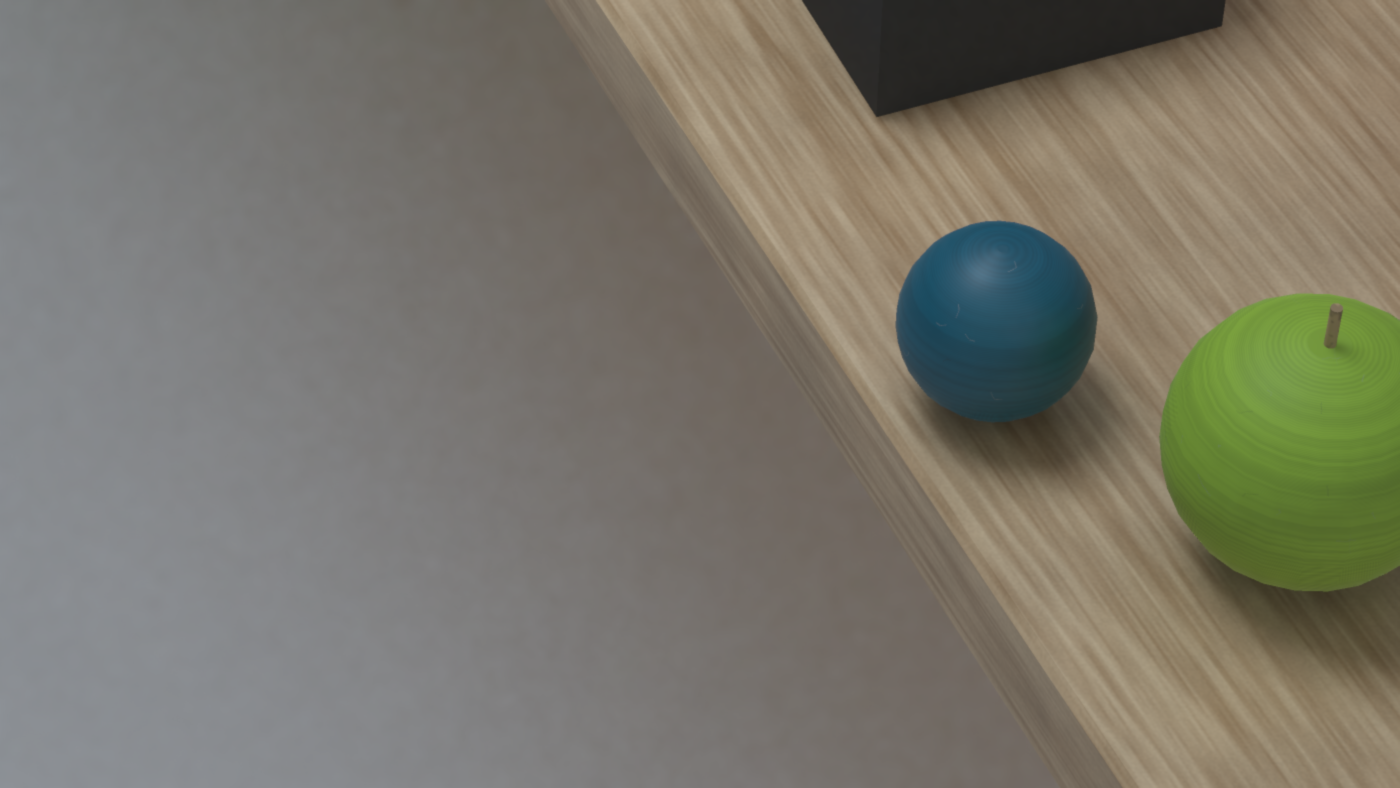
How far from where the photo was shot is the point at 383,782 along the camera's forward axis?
1473 millimetres

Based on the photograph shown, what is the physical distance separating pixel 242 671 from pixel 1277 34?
764mm

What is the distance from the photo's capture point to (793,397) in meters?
1.63

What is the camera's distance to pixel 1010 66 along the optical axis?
0.84 metres

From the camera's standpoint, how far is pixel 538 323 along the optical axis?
5.443 feet

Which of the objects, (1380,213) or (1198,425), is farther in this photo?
(1380,213)

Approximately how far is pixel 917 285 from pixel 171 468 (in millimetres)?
894

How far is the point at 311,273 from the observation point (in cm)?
168.1

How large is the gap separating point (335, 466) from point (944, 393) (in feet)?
2.87

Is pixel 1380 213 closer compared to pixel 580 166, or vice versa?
pixel 1380 213

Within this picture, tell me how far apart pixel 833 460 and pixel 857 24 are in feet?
2.56

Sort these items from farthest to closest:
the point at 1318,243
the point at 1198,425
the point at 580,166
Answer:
the point at 580,166
the point at 1318,243
the point at 1198,425

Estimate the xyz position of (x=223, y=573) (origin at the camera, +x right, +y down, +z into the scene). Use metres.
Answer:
(-0.208, 0.078, 1.552)

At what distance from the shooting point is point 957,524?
2.454ft

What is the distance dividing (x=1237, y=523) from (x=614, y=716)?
812 millimetres

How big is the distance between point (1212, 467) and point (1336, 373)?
0.03m

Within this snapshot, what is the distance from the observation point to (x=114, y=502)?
1580 millimetres

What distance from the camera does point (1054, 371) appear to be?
0.74m

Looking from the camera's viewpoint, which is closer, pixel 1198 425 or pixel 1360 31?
pixel 1198 425

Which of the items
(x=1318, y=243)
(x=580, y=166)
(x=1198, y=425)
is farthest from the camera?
(x=580, y=166)

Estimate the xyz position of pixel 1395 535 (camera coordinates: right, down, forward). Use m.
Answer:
(0.138, 0.028, 0.705)

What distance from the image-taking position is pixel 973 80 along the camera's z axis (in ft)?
2.75

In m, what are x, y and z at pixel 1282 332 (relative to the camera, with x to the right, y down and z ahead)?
(0.116, -0.012, 0.709)
